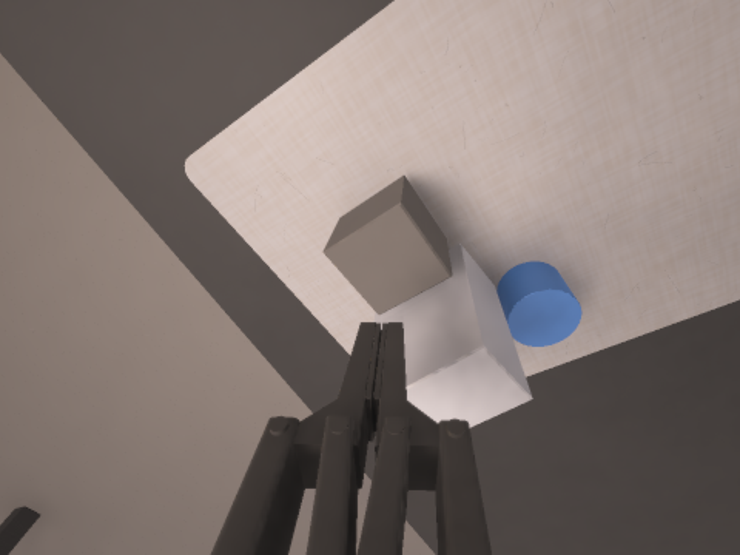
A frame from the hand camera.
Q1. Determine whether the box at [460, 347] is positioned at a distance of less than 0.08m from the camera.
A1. no

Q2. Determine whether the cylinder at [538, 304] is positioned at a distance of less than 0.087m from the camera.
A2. no

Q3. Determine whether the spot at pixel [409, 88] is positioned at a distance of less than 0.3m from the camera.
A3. yes

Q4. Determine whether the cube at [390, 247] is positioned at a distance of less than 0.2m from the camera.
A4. yes

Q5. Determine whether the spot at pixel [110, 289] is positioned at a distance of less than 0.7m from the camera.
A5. no

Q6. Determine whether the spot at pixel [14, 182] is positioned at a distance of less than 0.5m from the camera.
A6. no

